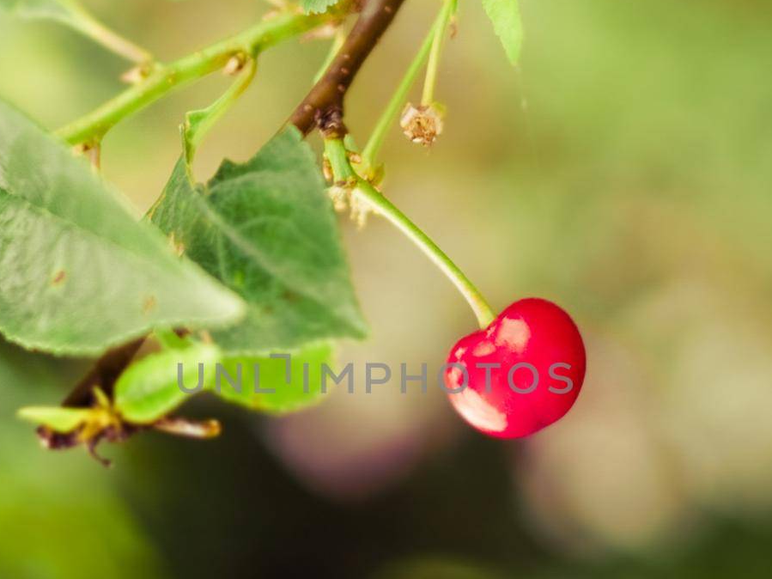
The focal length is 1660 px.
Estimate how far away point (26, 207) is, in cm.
17.1
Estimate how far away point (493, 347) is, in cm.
19.9
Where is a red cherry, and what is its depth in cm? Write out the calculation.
Pixel: (518, 370)
Edge pixels: (461, 417), (574, 322)
Apparent span = √((574 − 461)² + (417 − 322)²) = 148 px
Real span ≈ 1.8 cm
Depth = focal length × real span ÷ apparent span = 1660 × 1.8 ÷ 148 = 20.2 cm
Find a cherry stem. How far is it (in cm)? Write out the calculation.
Pixel: (397, 100)
Edge pixels: (364, 169), (440, 13)
Apparent span = √((440 − 364)² + (169 − 13)²) = 174 px
Real span ≈ 2.0 cm
Depth = focal length × real span ÷ apparent span = 1660 × 2.0 ÷ 174 = 19.1 cm
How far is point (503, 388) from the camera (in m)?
0.196
